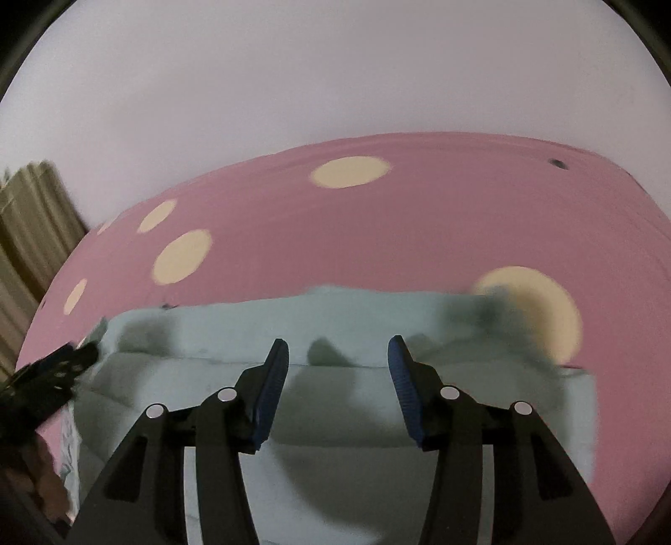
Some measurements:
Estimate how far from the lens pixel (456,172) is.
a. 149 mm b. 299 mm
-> b
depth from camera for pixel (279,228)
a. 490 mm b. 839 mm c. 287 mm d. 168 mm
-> c
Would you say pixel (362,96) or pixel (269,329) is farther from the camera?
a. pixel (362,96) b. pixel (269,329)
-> a
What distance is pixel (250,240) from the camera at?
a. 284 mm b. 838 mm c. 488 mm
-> a
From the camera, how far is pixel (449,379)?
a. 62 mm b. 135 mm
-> b
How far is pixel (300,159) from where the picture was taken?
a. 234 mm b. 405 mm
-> b
